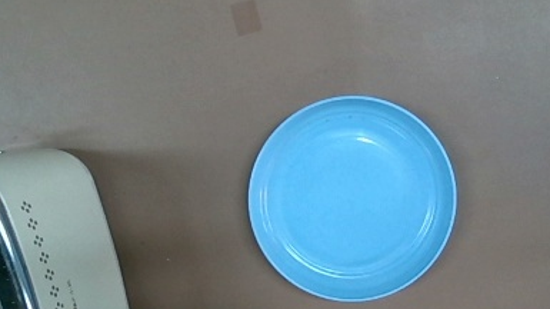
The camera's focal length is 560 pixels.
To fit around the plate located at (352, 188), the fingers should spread 200 millimeters.
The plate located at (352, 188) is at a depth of 544 millimeters.
